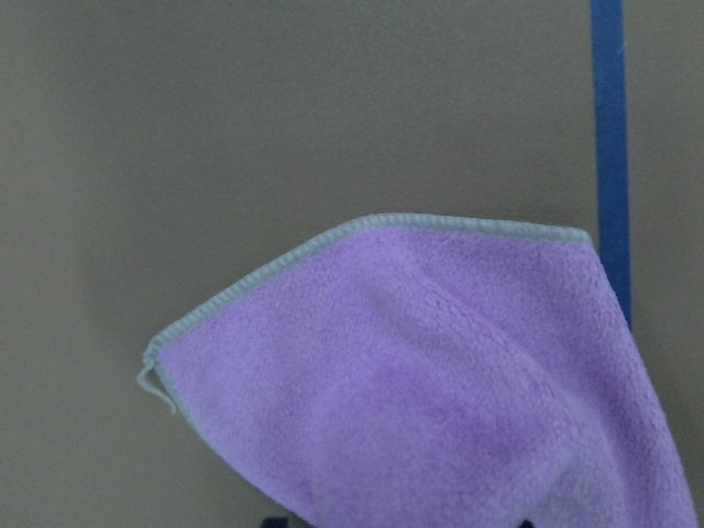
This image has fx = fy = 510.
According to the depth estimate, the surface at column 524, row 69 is 16.5 cm from the camera.
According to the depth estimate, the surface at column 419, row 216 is 17.1 cm from the camera.
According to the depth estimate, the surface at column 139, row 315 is 18.7 cm from the camera.
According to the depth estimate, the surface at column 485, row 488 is 13.7 cm from the camera.
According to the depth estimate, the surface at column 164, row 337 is 18.4 cm from the camera.
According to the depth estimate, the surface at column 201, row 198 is 17.9 cm from the camera.
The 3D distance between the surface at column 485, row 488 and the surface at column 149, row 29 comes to 17.8 cm.
